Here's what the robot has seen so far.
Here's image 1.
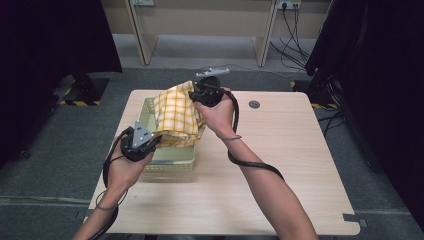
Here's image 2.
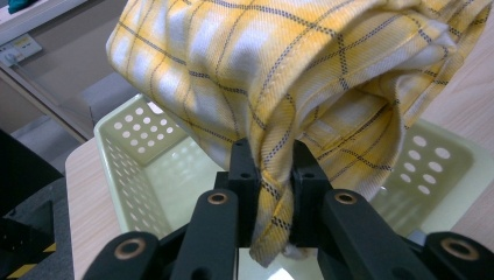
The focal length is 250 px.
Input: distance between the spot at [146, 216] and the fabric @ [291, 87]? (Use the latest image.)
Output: 20.3 centimeters
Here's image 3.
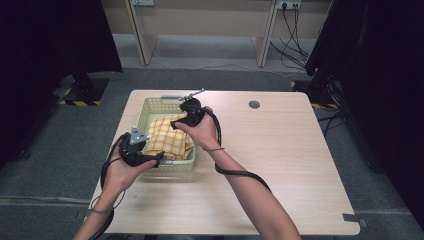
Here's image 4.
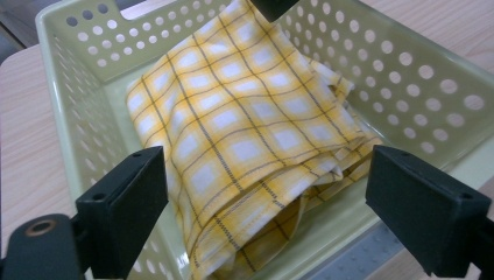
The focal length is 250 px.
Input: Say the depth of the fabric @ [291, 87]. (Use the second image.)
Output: 7.6 centimeters.
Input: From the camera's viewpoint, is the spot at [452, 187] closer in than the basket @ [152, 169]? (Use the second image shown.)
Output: Yep.
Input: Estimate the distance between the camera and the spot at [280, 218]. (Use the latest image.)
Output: The depth is 17.4 centimeters.
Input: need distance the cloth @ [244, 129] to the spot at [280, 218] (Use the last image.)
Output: Around 6.7 centimeters.
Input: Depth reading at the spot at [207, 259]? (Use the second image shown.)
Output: 5.0 centimeters.
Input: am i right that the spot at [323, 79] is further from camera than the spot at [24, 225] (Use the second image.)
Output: Nope.
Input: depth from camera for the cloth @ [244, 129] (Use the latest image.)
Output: 15.7 centimeters.
